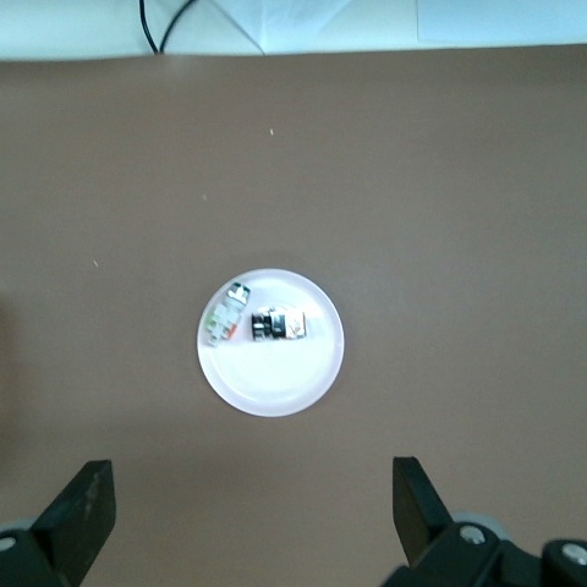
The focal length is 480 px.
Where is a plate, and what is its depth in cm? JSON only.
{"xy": [268, 387], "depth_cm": 60.7}
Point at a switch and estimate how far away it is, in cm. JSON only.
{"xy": [275, 325], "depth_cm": 61.2}
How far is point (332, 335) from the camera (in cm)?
61.1
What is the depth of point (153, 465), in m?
0.596
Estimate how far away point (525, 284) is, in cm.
62.7
